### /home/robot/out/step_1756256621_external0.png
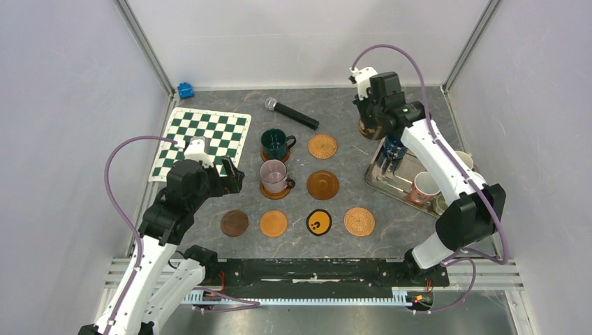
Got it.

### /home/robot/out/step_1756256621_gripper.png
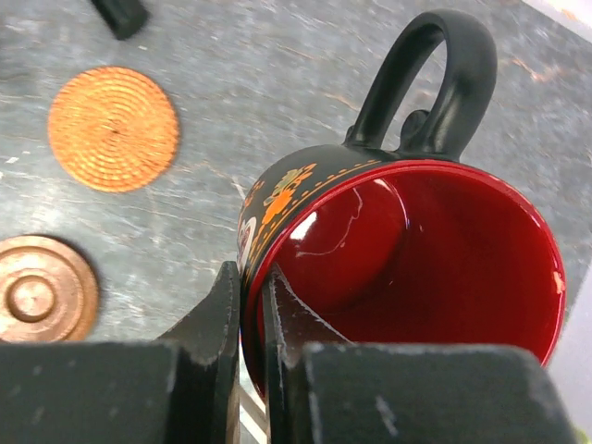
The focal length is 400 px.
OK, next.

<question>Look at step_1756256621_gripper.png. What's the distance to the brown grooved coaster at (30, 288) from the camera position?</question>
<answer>Approximately 0.337 metres.</answer>
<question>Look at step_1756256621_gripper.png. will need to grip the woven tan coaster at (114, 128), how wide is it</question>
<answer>Around 0.109 metres across.</answer>
